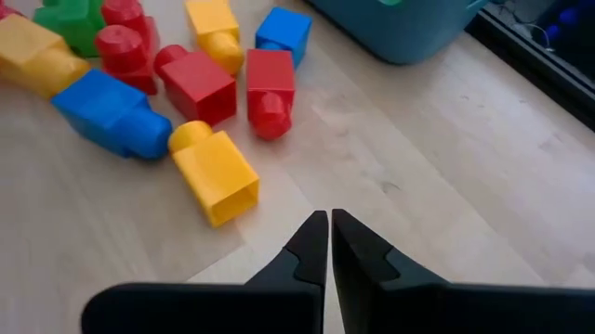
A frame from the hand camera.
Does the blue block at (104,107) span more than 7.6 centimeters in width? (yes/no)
no
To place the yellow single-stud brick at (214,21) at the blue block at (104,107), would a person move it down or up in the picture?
down
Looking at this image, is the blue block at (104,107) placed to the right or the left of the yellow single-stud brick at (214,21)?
left
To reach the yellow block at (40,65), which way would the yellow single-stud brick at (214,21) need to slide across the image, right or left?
left
